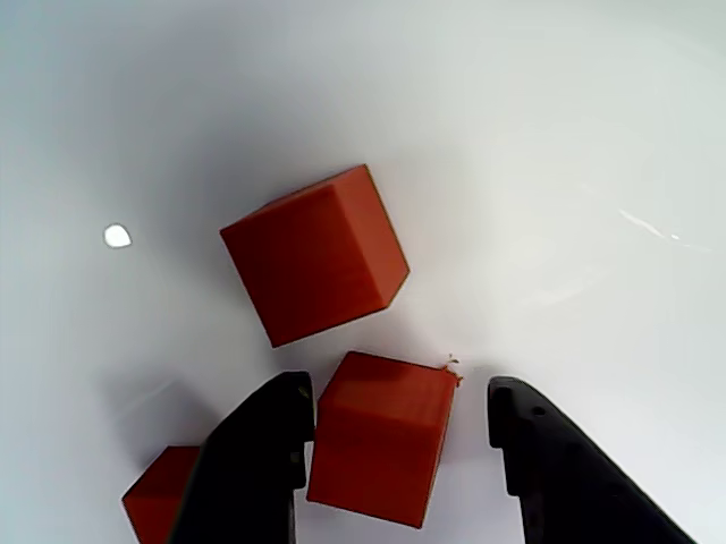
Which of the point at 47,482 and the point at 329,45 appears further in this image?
the point at 47,482

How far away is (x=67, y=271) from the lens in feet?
0.40

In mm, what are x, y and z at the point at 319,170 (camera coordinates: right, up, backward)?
(-15, 17, -104)

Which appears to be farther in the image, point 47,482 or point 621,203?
point 47,482

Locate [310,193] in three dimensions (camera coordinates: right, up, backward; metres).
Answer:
(-0.014, 0.011, -0.089)

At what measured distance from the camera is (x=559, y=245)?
0.326 ft

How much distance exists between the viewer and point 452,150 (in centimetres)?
9.8

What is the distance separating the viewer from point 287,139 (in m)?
0.10

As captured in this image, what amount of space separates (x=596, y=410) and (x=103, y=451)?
11.7cm

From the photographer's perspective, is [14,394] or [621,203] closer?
[621,203]

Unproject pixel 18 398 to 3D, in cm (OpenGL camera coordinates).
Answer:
(-11.0, -3.7, -13.8)

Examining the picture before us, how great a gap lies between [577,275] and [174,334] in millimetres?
79

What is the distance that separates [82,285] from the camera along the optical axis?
0.12 meters

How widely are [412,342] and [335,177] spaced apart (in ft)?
0.11

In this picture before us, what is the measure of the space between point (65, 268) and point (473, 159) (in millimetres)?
93

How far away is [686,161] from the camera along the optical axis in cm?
9.1

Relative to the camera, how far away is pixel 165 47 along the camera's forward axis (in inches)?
4.04

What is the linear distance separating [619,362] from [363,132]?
5.9 cm

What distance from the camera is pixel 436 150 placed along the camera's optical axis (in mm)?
99

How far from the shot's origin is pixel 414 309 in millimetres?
107

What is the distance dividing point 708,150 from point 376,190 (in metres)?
0.06
